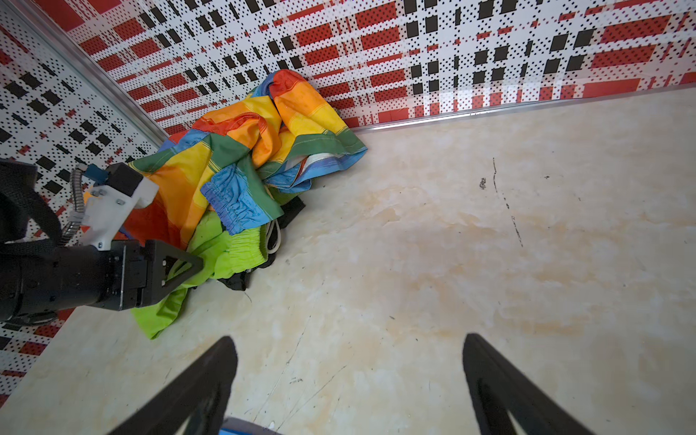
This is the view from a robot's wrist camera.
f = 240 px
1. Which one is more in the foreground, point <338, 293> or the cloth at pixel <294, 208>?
Point <338, 293> is nearer.
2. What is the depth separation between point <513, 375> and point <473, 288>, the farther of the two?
The gap is 209 millimeters.
